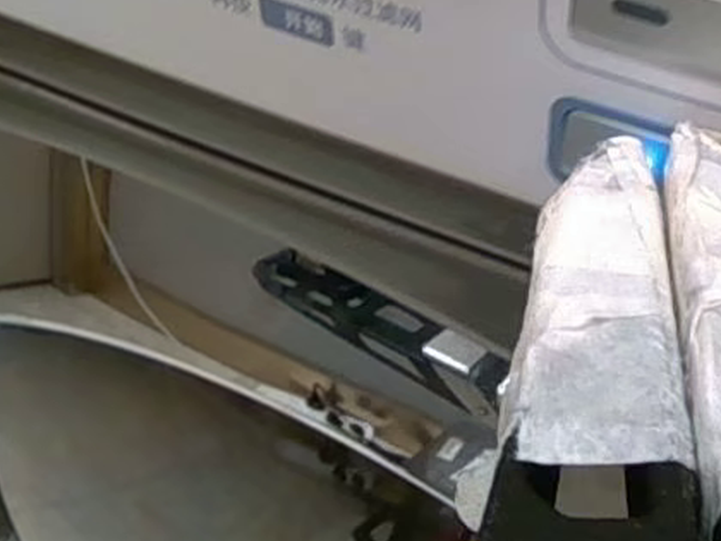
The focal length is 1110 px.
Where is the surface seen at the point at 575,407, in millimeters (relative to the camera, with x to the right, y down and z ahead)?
(17, 11, 88)

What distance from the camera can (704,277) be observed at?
3.93 inches

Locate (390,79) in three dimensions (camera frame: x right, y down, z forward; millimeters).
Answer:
(4, -25, 145)

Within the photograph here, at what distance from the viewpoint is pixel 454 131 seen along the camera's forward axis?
0.145 m

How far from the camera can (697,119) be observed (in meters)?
0.122

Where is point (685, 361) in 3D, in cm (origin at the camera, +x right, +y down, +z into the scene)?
(2.9, 0.8, 9.6)

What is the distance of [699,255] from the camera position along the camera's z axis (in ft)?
0.338

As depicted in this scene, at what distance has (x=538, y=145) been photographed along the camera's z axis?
5.45 inches

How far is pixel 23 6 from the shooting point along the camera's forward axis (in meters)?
0.178

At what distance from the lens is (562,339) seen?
0.095m

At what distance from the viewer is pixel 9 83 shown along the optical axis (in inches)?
7.91

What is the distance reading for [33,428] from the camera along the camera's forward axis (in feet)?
1.593
